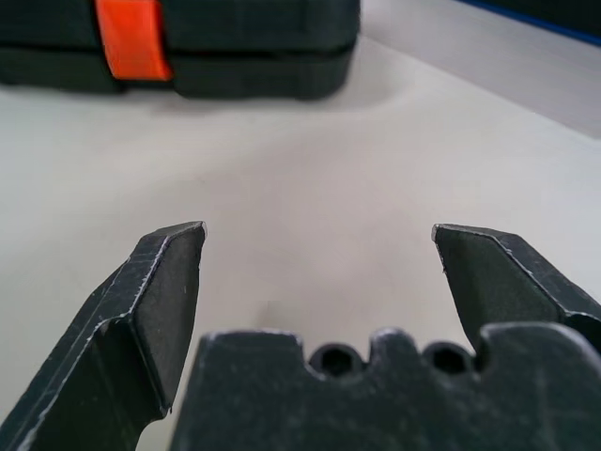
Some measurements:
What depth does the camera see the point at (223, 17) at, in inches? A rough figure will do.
~7 in
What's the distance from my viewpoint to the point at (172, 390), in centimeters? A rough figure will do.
~7 cm
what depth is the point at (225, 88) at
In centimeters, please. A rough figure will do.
~21 cm
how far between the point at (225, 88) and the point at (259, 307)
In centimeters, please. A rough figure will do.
~14 cm
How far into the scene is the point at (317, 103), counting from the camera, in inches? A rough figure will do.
~9 in
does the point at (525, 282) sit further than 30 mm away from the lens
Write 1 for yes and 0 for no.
1
